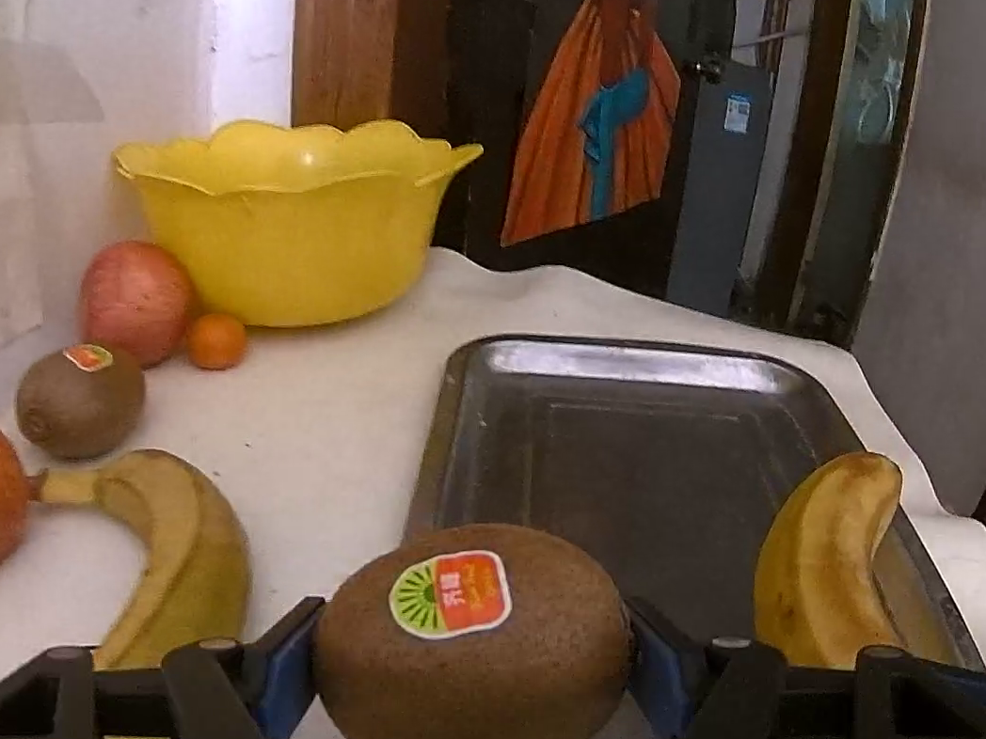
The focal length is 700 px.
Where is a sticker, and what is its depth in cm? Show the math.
Pixel: (450, 594)
Opposite edges: (391, 609), (507, 582)
Span in the image = √((507 - 391)² + (609 - 582)²) = 119 px
True span ≈ 2.0 cm
Depth = focal length · true span / span in the image = 700 · 2.0 / 119 = 11.8 cm
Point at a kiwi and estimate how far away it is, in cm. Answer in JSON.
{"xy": [434, 700], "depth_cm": 10.8}
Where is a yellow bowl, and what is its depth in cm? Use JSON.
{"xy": [309, 225], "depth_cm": 32.3}
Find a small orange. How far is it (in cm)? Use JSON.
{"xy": [214, 339], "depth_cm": 34.3}
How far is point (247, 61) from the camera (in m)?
0.455
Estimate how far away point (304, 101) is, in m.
0.467
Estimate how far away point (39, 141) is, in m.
0.292
